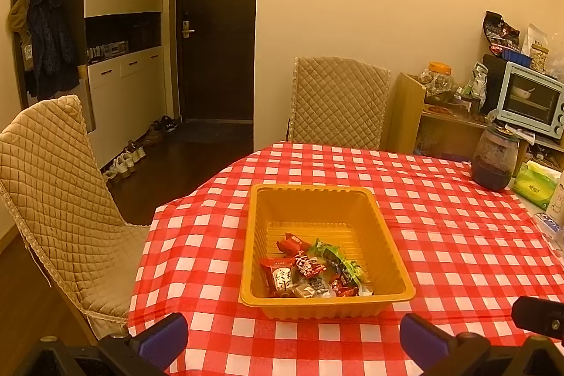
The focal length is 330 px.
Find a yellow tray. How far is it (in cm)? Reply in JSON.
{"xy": [345, 218], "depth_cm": 60.2}
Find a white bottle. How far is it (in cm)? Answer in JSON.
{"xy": [563, 200], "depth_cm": 62.6}
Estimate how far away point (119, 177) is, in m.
2.21
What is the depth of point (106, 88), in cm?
199.4
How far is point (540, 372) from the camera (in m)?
0.07
